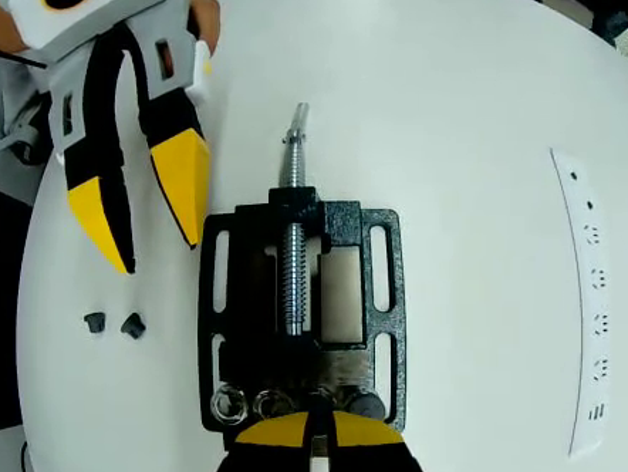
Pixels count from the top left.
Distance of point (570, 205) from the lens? 20.4 cm, roughly.
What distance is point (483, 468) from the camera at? Close to 14.6 cm.
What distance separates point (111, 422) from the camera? Around 16.9 cm.
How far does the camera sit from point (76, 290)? About 20.5 cm.
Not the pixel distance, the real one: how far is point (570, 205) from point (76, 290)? Around 46.0 cm, point to point.
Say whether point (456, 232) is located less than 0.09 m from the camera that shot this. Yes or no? No.
